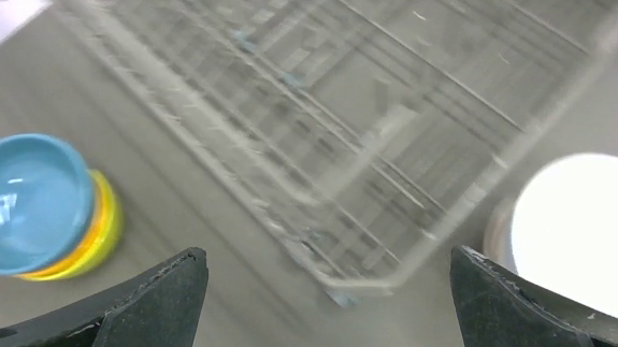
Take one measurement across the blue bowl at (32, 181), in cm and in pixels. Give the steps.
Real size ≈ 11.4 cm
Opposite edges: (34, 134), (34, 270)
Size in pixels = 270 − 134 = 136 px
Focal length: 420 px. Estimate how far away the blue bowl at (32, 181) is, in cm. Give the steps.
Distance from the camera = focal length × real size ÷ size in pixels = 420 × 11.4 ÷ 136 = 35.2 cm
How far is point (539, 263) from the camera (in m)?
0.255
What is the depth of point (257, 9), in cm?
50.2
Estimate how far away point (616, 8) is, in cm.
44.6
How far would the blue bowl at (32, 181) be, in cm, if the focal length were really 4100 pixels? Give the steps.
Distance from the camera = focal length × real size ÷ size in pixels = 4100 × 11.4 ÷ 136 = 343.7 cm
